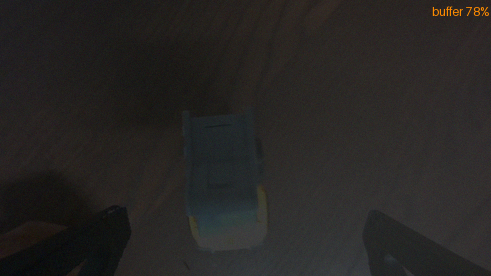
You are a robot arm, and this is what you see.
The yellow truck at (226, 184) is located 60 mm from the end effector's fingertips.
